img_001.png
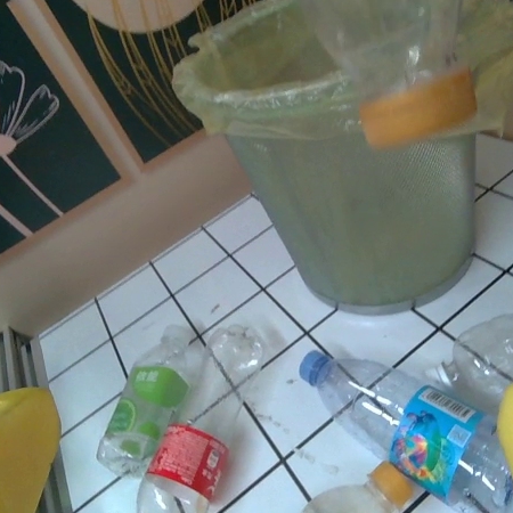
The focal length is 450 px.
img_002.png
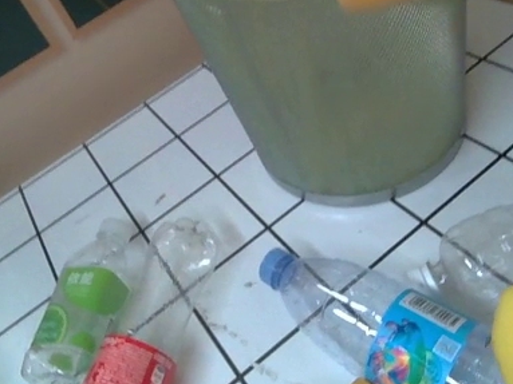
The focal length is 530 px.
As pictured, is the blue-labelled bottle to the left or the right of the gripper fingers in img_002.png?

right

